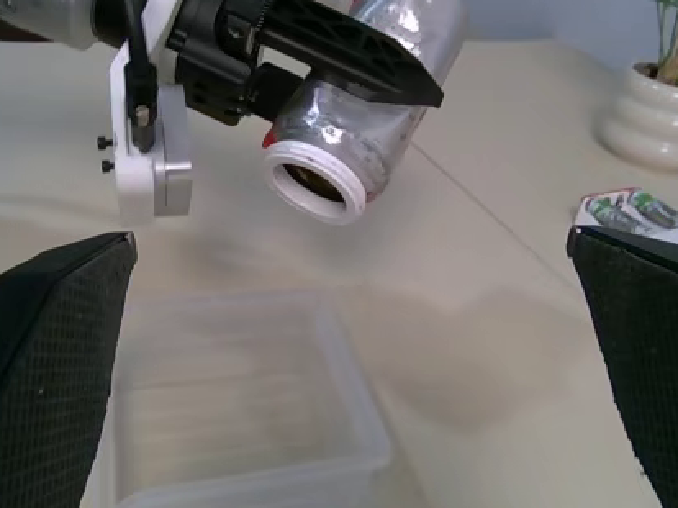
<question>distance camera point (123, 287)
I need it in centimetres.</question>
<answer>9.8 centimetres</answer>
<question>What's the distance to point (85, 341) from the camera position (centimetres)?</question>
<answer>8.1 centimetres</answer>
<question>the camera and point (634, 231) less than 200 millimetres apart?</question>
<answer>no</answer>
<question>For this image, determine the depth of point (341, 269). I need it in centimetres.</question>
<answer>41.7 centimetres</answer>
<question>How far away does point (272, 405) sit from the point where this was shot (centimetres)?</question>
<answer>31.6 centimetres</answer>
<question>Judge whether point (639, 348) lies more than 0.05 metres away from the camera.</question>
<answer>yes</answer>
